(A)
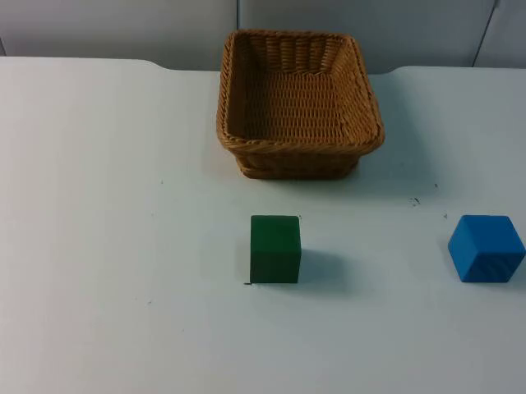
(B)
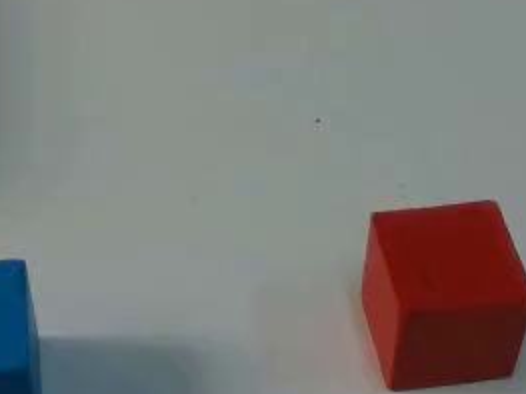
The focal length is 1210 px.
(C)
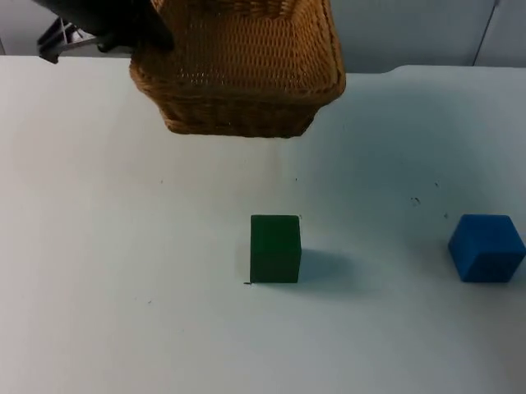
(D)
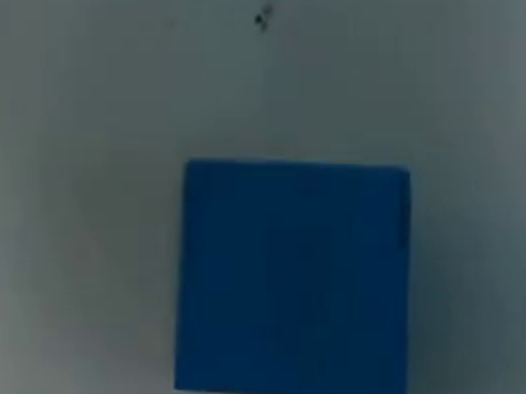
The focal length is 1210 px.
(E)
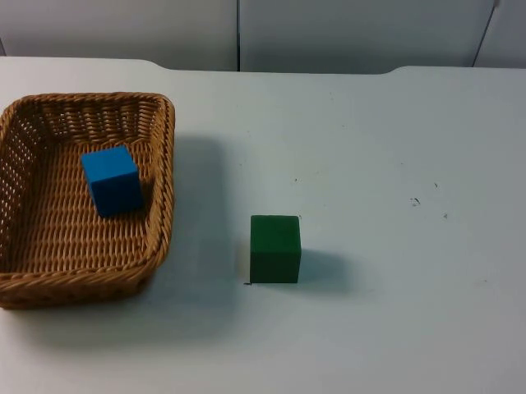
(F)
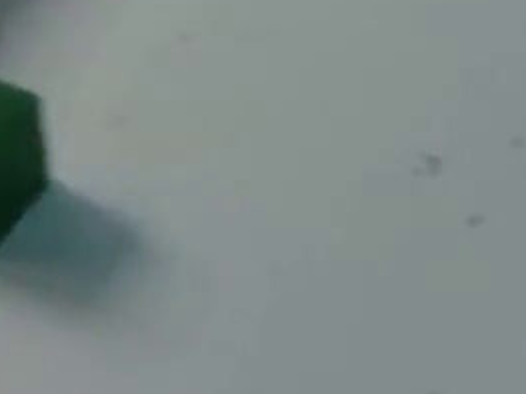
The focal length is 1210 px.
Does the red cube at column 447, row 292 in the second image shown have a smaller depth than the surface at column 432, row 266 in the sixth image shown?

yep

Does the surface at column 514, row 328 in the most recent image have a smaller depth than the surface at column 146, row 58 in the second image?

yep

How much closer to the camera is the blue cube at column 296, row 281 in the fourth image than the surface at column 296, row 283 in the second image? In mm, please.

251 millimeters

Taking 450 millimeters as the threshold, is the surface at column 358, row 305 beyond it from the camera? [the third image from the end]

nope

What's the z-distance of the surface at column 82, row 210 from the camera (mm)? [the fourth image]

around 317 millimeters

